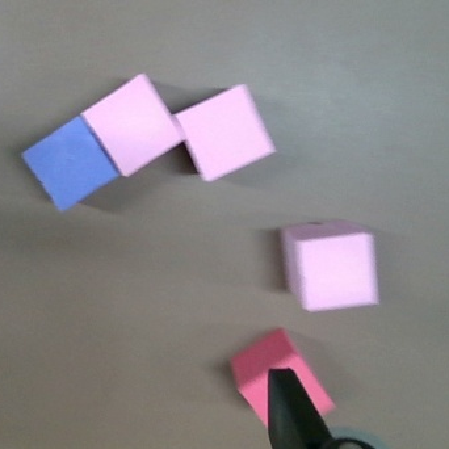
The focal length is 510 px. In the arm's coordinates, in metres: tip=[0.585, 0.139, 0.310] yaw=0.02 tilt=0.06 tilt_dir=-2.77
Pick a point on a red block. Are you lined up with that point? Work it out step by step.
Red block: pixel (265, 355)
Where the gripper would land: (157, 209)
Gap right in the picture ≈ 0.098 m
Gap up in the picture ≈ -0.130 m
Picture right, in the arm's axes = (cos(yaw), sin(yaw)) = (cos(0.02), sin(0.02)) = (1.000, 0.020)
Picture up, in the arm's axes = (-sin(yaw), cos(yaw)) = (-0.020, 1.000)
Move = gap right × picture right + gap up × picture up = 0.098 × (1.000, 0.020) + (-0.130) × (-0.020, 1.000) = (0.101, -0.128) m
Goal = tip + move = (0.585, 0.139) + (0.101, -0.128) = (0.686, 0.011) m
Distance to move = √(0.101² + (-0.128)²) = 0.163 m
Lined up (within 0.02 m)? 0.163 ≥ 0.02, so no
